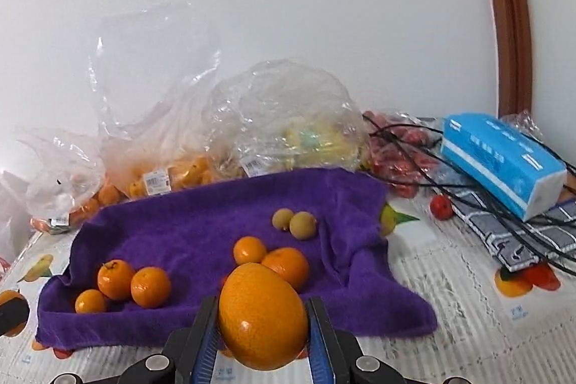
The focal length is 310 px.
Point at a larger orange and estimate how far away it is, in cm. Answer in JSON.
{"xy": [263, 325], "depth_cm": 9.8}
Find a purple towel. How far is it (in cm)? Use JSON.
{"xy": [187, 232], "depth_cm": 37.9}
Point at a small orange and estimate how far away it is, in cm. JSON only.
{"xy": [151, 287], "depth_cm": 27.3}
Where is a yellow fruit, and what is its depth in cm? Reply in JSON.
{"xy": [302, 223], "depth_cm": 31.0}
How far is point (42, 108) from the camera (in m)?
0.50
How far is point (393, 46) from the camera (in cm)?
42.9
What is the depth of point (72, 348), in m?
0.25
